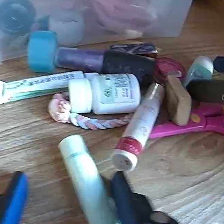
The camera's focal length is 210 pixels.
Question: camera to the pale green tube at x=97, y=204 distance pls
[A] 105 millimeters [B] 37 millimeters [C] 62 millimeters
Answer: A

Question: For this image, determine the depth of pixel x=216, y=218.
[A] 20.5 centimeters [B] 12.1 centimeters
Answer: B

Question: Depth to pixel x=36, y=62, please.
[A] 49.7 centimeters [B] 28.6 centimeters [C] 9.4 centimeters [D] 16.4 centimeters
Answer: D

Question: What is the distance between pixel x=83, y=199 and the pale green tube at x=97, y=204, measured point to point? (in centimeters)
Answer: 0.9 centimeters

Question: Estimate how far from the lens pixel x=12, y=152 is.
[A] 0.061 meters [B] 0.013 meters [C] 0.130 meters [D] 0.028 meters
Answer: C

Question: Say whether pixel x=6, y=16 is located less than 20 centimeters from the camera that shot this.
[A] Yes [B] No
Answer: A

